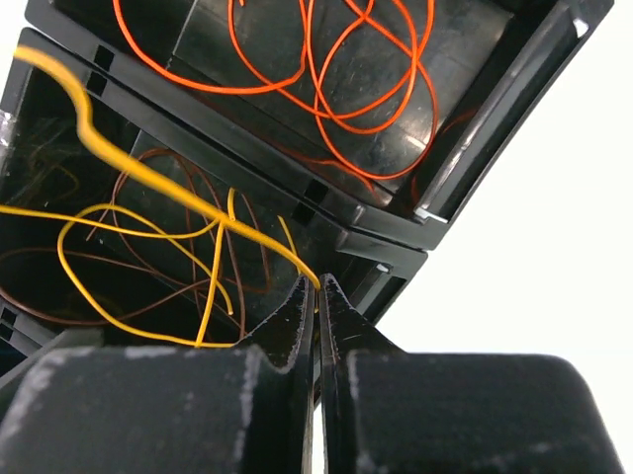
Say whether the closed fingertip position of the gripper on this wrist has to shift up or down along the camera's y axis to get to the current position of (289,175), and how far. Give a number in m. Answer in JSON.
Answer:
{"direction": "up", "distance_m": 0.038}

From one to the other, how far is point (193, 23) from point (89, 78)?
0.277 ft

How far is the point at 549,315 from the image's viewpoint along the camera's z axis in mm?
203

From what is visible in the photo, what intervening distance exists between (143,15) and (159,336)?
15.7 centimetres

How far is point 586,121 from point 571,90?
0.055 ft

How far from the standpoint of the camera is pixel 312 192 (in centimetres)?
13.4

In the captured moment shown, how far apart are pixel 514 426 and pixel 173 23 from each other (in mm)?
228

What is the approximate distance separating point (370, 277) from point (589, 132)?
0.128 meters

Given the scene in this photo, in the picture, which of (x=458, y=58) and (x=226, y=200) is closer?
(x=458, y=58)

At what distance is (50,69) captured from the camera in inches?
5.60

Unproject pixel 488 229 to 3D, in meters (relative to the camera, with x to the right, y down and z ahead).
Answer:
(0.091, -0.004, 0.200)

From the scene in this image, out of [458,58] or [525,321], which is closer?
[458,58]

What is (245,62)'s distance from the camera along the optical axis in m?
0.199

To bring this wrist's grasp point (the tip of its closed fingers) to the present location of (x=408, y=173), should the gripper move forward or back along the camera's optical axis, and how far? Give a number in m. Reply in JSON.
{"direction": "forward", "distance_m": 0.049}

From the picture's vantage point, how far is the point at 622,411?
207 mm

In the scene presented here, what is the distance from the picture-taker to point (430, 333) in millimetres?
217

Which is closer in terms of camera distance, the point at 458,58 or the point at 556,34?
the point at 556,34

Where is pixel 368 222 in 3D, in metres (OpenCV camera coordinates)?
(0.019, -0.005, 0.139)

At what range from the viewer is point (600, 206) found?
0.615 feet

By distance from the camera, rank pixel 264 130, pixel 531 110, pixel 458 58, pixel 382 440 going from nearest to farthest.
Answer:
pixel 382 440 → pixel 531 110 → pixel 458 58 → pixel 264 130

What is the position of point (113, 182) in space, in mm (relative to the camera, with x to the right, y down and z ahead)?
(-118, -32, 226)

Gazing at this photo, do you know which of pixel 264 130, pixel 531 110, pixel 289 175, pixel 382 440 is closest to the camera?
pixel 382 440

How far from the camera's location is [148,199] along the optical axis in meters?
0.230

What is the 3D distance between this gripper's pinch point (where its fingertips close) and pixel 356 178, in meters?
0.072

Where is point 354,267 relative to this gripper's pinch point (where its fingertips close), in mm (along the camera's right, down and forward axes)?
(21, -1, 48)

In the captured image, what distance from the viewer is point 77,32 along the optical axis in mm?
136
